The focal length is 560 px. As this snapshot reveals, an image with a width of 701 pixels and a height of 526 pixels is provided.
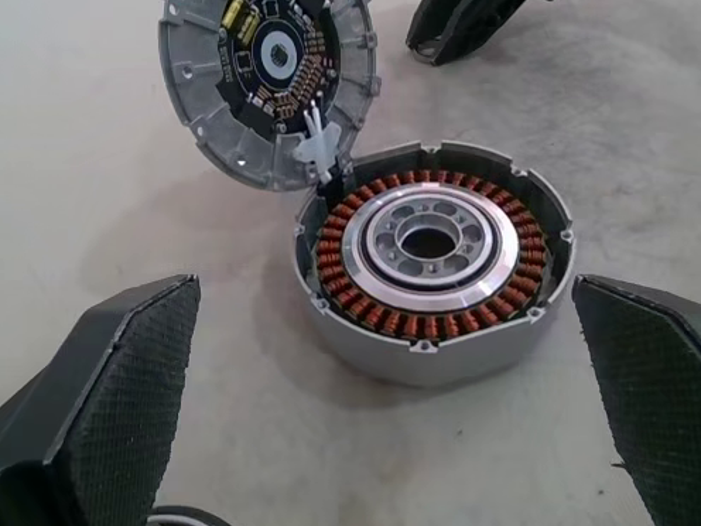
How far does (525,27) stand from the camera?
10.98 inches

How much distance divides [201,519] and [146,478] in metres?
0.053

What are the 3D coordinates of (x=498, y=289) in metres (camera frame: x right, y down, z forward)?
(0.039, 0.007, 0.148)

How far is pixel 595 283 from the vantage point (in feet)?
0.313

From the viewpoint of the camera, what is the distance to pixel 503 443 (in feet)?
0.461

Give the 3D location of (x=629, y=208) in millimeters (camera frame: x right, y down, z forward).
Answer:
(95, -19, 190)

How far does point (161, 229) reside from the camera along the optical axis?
0.199 metres

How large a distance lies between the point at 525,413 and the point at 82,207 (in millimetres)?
172

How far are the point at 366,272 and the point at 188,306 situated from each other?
0.068 m

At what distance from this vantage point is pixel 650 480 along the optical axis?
3.05 inches

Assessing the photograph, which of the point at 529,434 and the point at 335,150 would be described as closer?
the point at 529,434

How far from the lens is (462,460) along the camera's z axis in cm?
13.9

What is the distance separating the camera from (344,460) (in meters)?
0.141

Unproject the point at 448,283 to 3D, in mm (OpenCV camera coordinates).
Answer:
(26, 6, 149)

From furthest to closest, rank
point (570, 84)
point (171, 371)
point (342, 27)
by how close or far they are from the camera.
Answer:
1. point (570, 84)
2. point (342, 27)
3. point (171, 371)

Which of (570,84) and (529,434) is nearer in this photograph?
(529,434)

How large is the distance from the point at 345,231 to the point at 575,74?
0.498 ft

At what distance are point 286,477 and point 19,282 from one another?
118mm

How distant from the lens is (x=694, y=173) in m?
0.200

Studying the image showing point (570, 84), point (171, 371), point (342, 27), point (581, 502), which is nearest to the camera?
point (171, 371)

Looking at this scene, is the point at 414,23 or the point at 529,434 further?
the point at 414,23

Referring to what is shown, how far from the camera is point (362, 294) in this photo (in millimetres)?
154

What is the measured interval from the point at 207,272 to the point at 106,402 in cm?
12.2
